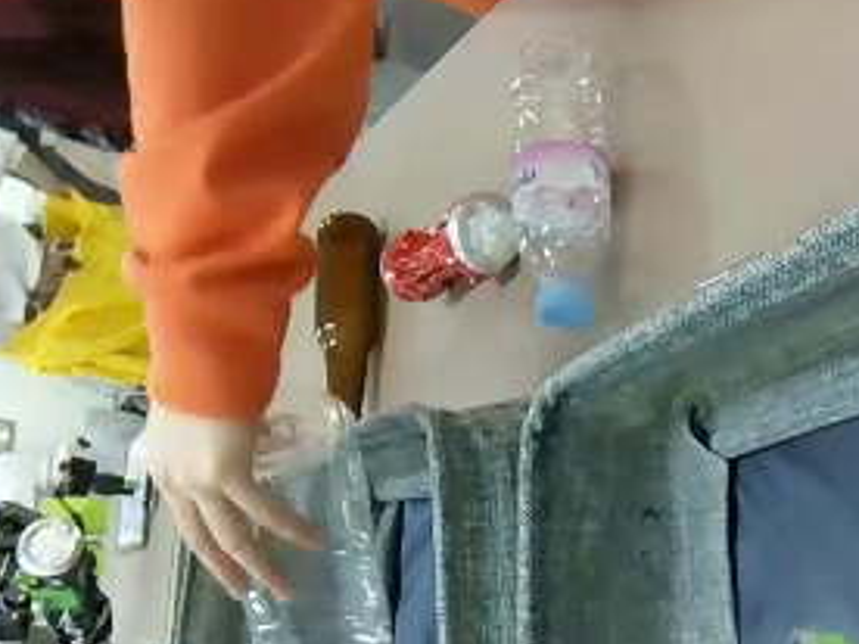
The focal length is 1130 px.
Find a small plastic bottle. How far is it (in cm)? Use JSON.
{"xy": [558, 101], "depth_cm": 61.9}
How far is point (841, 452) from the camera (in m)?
0.412
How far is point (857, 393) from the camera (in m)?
0.403
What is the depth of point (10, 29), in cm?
193.2
